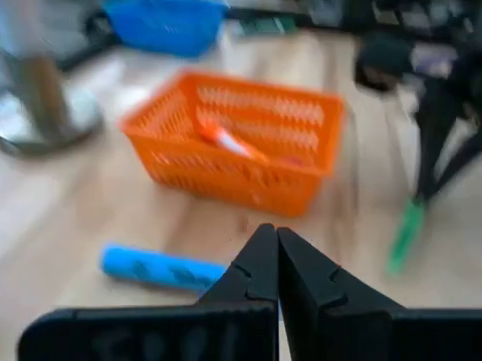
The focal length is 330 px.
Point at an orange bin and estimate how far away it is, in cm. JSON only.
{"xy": [283, 118], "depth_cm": 29.2}
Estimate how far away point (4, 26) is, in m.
0.242
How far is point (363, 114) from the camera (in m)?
0.368
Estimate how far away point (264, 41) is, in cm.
53.4
